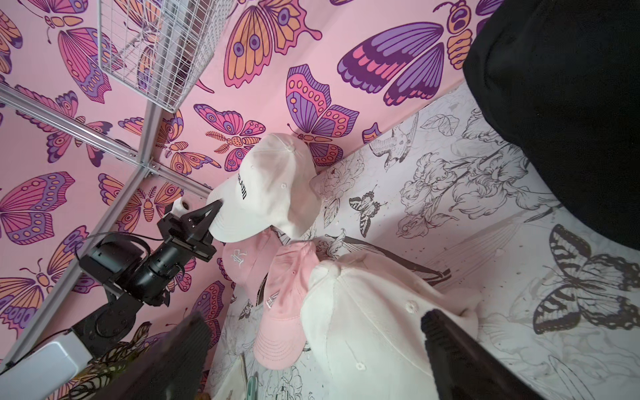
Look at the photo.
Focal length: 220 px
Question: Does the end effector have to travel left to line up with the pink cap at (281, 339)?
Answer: yep

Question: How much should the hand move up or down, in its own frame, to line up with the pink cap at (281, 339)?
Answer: down: 291 mm

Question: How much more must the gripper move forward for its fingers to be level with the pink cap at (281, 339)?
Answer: 181 mm

